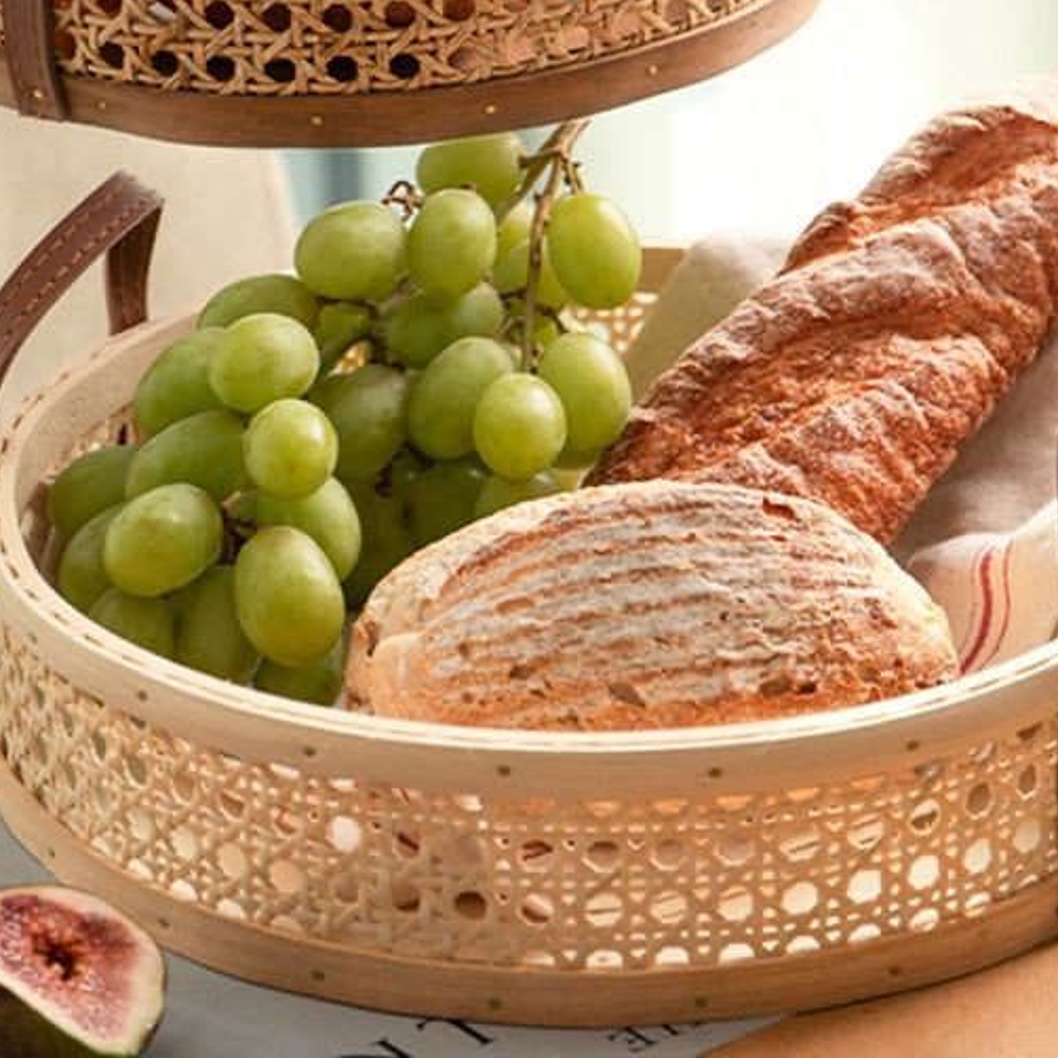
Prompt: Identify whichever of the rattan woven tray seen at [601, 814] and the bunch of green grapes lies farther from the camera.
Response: the bunch of green grapes

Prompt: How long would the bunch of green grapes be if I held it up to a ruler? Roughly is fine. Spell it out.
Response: eighteen centimetres

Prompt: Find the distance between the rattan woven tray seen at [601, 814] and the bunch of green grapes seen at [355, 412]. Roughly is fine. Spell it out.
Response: nineteen centimetres

